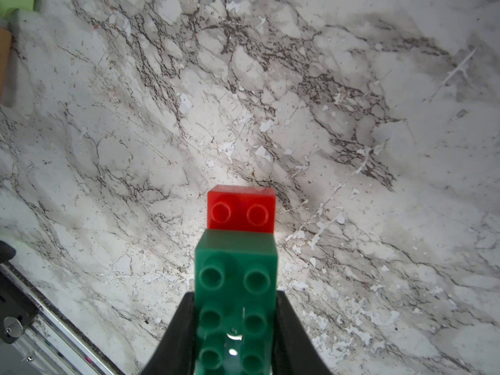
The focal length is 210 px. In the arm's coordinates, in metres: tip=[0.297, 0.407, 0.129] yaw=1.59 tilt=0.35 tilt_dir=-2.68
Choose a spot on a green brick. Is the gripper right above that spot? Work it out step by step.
Green brick: at (236, 257)
Going straight down, the gripper lands at: (229, 306)
Error right in the image ≈ 0.005 m
Error up in the image ≈ 0.029 m
Image right, in the arm's axes = (cos(yaw), sin(yaw)) = (cos(1.59), sin(1.59)) = (-0.019, 1.000)
Image up, in the arm's axes = (-sin(yaw), cos(yaw)) = (-1.000, -0.019)
Move = error right × image right + error up × image up = 0.005 × (-0.019, 1.000) + 0.029 × (-1.000, -0.019) = (-0.029, 0.004) m
Target = tip + move = (0.297, 0.407) + (-0.029, 0.004) = (0.268, 0.411) m
Distance to move = √((-0.029)² + 0.004²) = 0.029 m
Lined up (within 0.02 m)? 0.029 ≥ 0.02, so no
